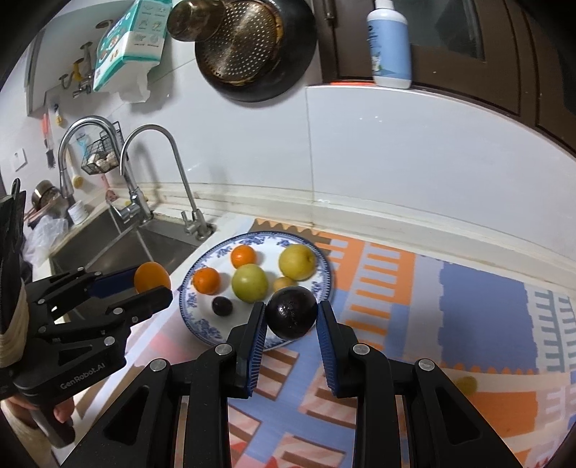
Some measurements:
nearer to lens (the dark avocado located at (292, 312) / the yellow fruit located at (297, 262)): The dark avocado
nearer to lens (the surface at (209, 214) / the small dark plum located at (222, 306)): The small dark plum located at (222, 306)
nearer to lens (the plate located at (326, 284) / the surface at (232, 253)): The plate located at (326, 284)
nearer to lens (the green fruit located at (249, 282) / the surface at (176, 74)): The green fruit located at (249, 282)
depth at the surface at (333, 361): 7.1 cm
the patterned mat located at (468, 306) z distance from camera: 22.8 cm
